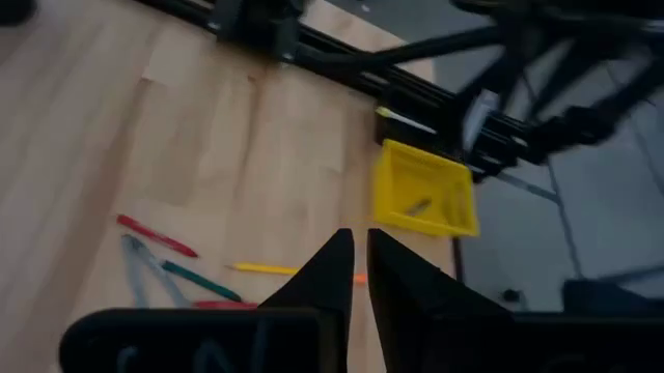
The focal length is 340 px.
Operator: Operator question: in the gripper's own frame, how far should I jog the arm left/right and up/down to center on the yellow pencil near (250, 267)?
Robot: 10.2 cm left, 15.1 cm down
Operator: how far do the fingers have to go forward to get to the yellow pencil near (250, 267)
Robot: 21.9 cm
